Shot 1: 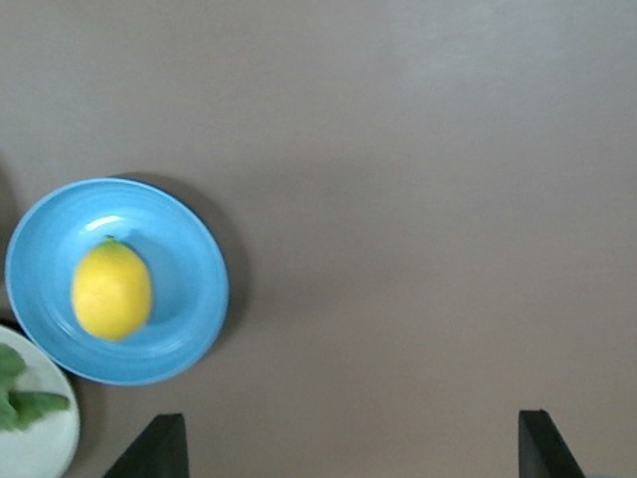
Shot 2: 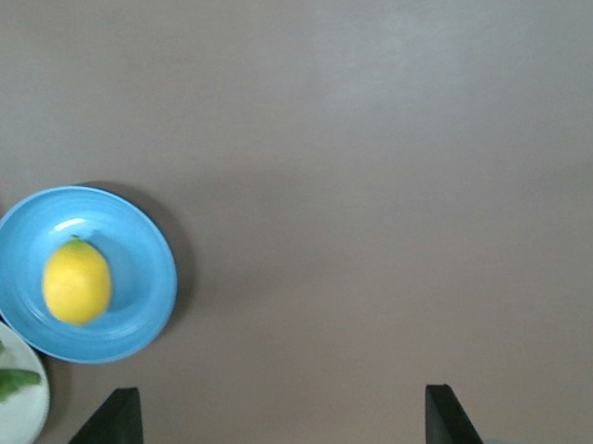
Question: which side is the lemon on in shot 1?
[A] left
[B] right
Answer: A

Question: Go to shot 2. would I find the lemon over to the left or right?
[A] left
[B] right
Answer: A

